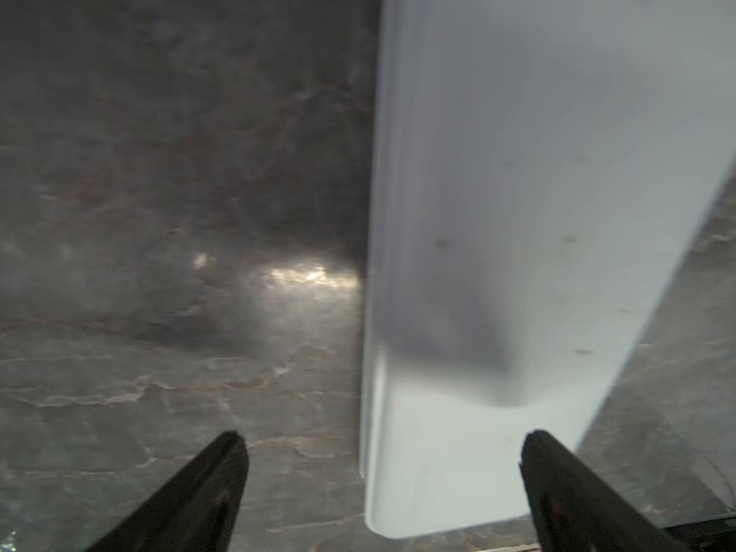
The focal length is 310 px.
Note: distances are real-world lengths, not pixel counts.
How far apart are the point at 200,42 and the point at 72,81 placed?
0.099ft

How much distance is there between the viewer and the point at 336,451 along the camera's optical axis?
152 millimetres

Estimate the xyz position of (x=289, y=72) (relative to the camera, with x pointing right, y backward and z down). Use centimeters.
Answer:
(-2.0, -7.8, -4.8)

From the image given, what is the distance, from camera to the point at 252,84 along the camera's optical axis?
0.078 m

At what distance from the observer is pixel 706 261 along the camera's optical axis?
5.15 inches

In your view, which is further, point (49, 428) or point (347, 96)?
point (49, 428)

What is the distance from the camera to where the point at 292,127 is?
84 mm

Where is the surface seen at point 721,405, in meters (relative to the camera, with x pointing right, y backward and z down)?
(0.229, -0.193, 0.079)

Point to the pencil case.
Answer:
(554, 215)

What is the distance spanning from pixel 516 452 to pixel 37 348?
0.185 meters

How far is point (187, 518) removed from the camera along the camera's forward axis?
2.94 inches

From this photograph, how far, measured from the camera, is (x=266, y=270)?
0.334 feet

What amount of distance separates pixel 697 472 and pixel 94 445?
0.393 metres

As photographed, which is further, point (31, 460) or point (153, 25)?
point (31, 460)

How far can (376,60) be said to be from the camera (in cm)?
7.9

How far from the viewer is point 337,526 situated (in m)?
0.185

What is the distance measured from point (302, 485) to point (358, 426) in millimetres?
47
